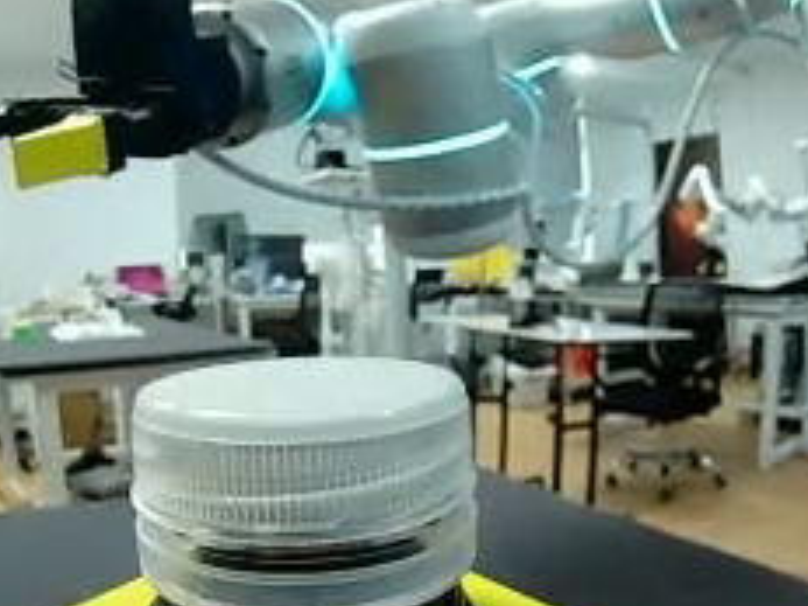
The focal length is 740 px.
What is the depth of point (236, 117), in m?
0.42
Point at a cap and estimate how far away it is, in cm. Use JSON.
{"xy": [302, 474], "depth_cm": 8.3}
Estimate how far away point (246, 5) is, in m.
0.45
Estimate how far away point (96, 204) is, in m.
3.67
